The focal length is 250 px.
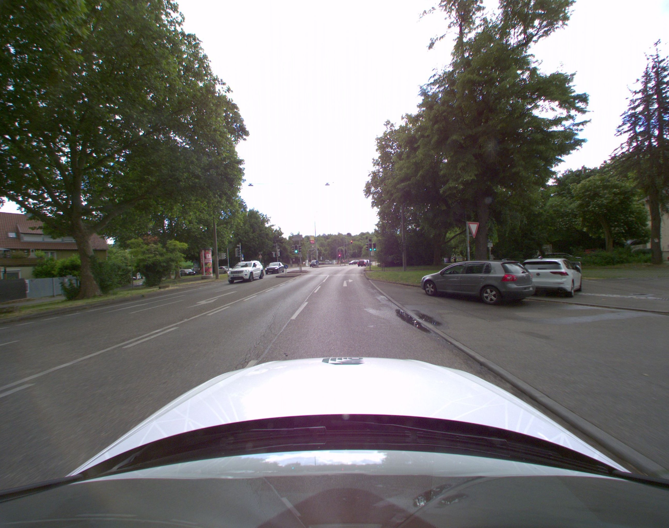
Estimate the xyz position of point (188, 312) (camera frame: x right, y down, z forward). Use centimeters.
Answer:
(-510, 166, 845)

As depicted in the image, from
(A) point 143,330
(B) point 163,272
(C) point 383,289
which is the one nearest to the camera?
(A) point 143,330

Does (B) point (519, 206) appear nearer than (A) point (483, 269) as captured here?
No

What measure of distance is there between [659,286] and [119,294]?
1115 inches

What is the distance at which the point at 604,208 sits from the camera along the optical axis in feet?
70.7

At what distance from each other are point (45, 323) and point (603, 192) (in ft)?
118

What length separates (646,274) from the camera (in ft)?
48.5

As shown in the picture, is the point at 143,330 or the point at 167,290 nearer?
the point at 143,330

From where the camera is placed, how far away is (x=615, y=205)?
74.8 ft

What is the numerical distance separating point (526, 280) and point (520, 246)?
885 inches

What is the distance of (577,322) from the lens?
5.74 metres

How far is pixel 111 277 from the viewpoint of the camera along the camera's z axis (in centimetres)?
1620

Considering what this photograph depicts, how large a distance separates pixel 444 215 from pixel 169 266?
2626 centimetres

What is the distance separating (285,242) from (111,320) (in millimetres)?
65019

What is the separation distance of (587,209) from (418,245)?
58.9 feet

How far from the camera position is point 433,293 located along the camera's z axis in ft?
34.3

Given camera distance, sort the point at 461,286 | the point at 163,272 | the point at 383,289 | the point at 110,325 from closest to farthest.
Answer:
the point at 110,325 → the point at 461,286 → the point at 383,289 → the point at 163,272

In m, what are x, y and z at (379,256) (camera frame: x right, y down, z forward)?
(6.39, -0.86, 39.51)

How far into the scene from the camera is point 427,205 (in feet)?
64.7

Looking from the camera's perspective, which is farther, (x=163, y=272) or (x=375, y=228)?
(x=375, y=228)

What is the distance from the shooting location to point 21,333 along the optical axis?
659 cm

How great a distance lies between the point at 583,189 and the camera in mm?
23235

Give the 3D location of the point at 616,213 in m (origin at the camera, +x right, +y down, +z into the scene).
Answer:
(24.96, -4.34, 22.50)
